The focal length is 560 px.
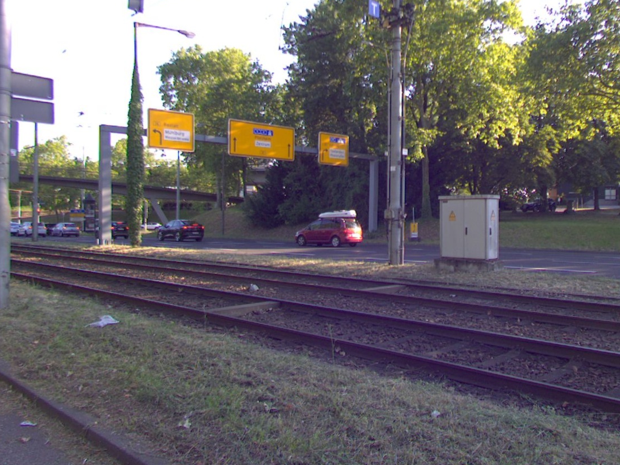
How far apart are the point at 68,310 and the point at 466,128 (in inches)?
1469

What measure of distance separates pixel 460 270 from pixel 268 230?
3942 cm

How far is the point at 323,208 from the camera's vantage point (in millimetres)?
47194

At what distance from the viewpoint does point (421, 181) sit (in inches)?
1549

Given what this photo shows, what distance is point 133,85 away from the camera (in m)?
26.1

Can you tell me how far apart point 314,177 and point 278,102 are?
8273 millimetres

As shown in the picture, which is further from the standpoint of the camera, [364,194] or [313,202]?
[313,202]

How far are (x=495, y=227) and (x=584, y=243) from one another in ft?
61.0

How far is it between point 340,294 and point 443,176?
110 ft

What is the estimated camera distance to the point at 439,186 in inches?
1671

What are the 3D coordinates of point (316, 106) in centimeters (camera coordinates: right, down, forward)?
(60, -996, 4575)

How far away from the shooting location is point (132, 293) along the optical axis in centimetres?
1259

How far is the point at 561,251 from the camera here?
26.6m

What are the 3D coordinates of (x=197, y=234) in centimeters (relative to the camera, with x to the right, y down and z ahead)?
(-804, 11, 4255)

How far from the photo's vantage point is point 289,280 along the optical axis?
1454 centimetres

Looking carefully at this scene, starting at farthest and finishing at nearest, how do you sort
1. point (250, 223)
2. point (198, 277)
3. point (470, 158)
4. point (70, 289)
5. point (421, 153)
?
point (250, 223) > point (470, 158) > point (421, 153) > point (198, 277) > point (70, 289)

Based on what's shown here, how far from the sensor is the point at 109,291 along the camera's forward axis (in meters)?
12.8

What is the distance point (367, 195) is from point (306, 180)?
24.0 feet

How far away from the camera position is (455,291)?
10.9 m

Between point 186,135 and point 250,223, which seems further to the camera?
point 250,223

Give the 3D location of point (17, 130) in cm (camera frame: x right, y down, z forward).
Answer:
(-448, -155, 934)

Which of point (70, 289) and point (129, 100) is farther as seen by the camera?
point (129, 100)

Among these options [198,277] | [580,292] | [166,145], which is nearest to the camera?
[580,292]
